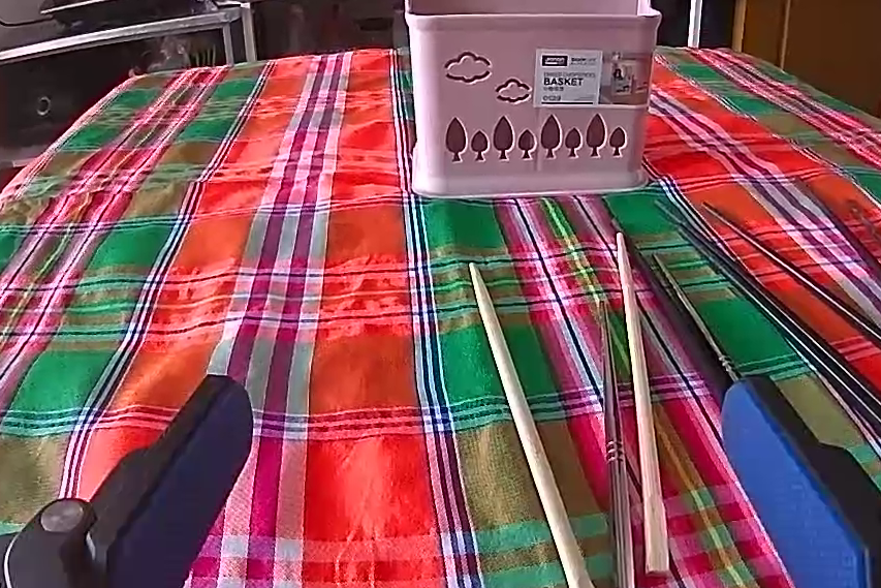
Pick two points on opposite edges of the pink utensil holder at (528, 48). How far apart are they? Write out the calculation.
Actual span ≈ 13.8 cm
Edge pixels: (412, 74), (651, 74)
Span in the image = 651 − 412 = 239 px
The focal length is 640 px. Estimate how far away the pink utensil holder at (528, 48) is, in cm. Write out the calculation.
Distance from the camera = focal length × actual span / span in the image = 640 × 13.8 / 239 = 37.0 cm
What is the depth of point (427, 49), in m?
0.34
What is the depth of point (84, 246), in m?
0.32
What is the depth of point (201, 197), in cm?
36.7
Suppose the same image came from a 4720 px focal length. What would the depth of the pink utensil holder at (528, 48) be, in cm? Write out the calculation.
Distance from the camera = focal length × actual span / span in the image = 4720 × 13.8 / 239 = 272.5 cm
